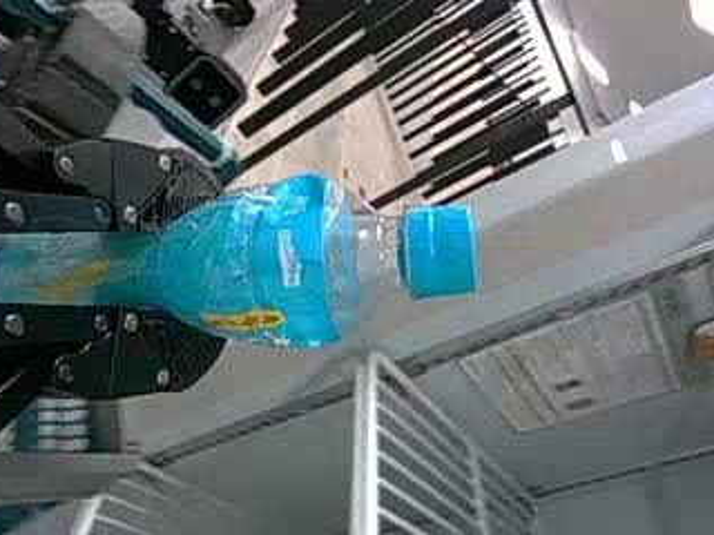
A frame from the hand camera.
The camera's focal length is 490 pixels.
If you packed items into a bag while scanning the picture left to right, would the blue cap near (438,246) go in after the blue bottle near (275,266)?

yes

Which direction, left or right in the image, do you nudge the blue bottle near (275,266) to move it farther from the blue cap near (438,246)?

left

